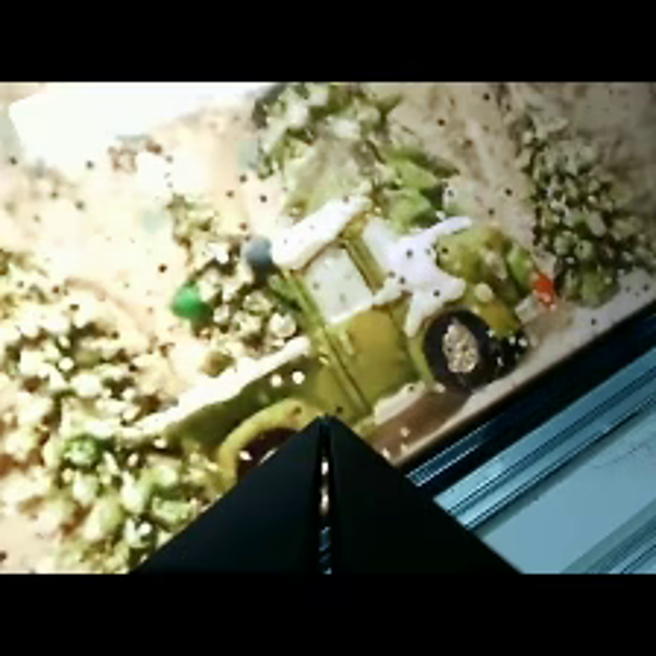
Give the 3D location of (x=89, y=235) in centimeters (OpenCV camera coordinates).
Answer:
(-14.1, -6.8, 45.8)

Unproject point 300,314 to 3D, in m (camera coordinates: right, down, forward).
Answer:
(-0.004, -0.017, 0.497)

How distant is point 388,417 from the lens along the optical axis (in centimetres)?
51.3

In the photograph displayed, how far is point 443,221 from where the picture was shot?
53.6cm

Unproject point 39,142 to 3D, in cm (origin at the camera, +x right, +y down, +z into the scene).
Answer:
(-17.2, -12.8, 45.4)

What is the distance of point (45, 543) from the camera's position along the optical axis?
441 millimetres

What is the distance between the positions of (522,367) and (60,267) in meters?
0.349

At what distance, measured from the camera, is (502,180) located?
553 mm

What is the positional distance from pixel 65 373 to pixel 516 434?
0.337 m

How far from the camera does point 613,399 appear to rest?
0.577m

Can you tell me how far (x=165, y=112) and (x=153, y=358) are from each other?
0.168 meters

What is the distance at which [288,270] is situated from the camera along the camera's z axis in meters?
0.496

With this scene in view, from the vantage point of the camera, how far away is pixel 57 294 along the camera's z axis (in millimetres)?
450

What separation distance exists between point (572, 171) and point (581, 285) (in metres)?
0.094

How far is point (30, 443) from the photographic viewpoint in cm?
44.1

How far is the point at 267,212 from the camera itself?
0.494 meters

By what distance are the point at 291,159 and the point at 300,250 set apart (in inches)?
2.58

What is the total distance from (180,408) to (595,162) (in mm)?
393
